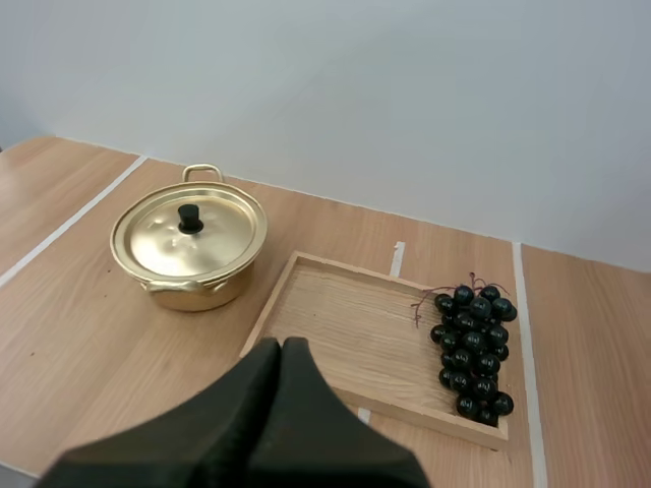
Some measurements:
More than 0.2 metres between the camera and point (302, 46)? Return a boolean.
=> True
